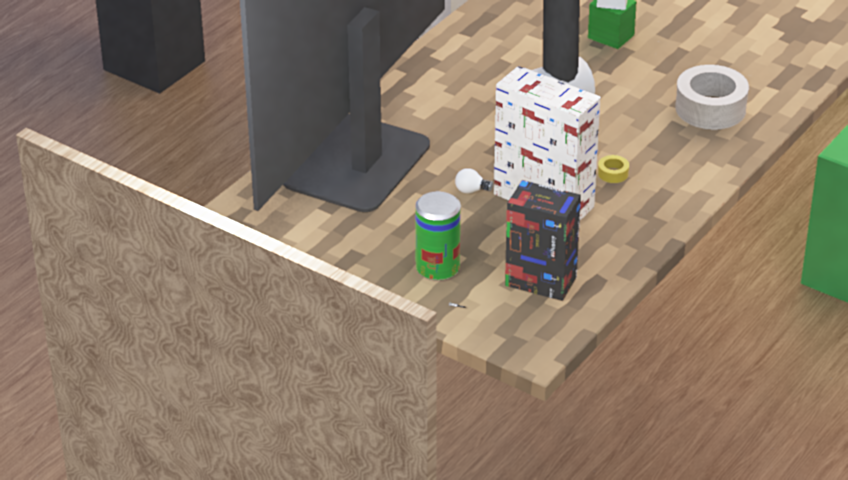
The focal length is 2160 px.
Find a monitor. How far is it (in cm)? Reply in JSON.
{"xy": [318, 87], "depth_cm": 322.0}
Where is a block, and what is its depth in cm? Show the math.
Pixel: (612, 24)
Endpoints: (588, 24), (634, 24)
Size in pixels = 634 − 588 = 46 px
Real size ≈ 7.8 cm
Depth = focal length × real size ÷ size in pixels = 2160 × 7.8 ÷ 46 = 366.3 cm
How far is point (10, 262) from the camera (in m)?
4.671
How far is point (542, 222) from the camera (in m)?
3.100
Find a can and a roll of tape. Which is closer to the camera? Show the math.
Can: at (437, 235), depth ≈ 315.5 cm
Roll of tape: at (708, 107), depth ≈ 348.8 cm
Depths: 315.5 < 348.8
Answer: can
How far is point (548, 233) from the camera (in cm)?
310.8
